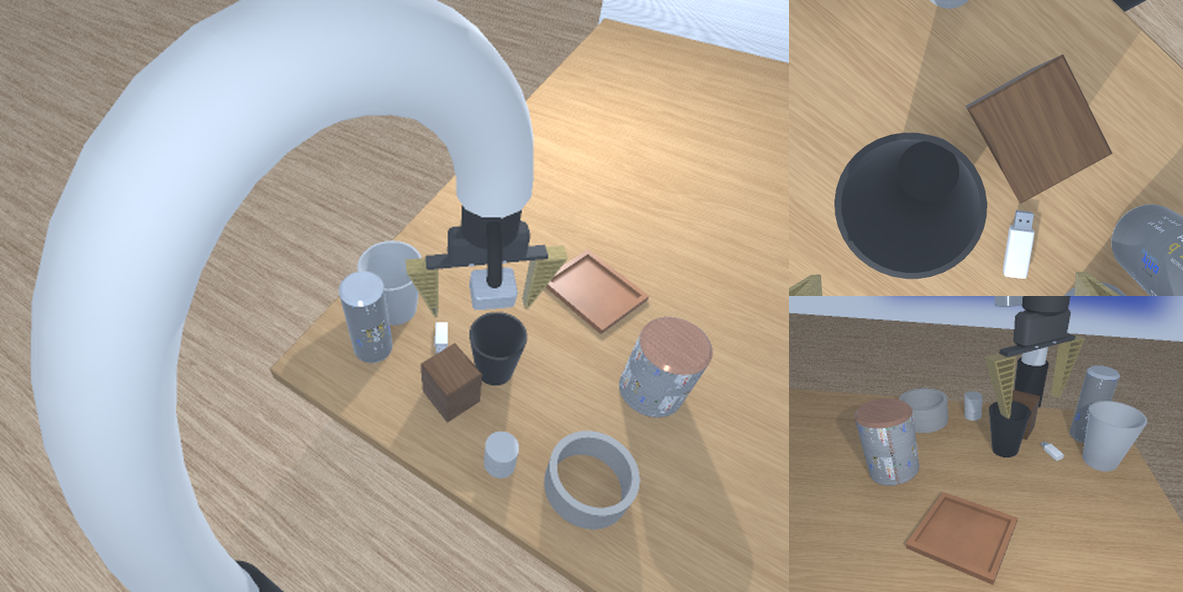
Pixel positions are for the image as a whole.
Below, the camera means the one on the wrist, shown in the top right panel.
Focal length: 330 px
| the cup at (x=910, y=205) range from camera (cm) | 20.9 |
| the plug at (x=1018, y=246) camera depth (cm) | 22.5 |
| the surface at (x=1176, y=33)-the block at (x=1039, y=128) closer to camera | block at (x=1039, y=128) |
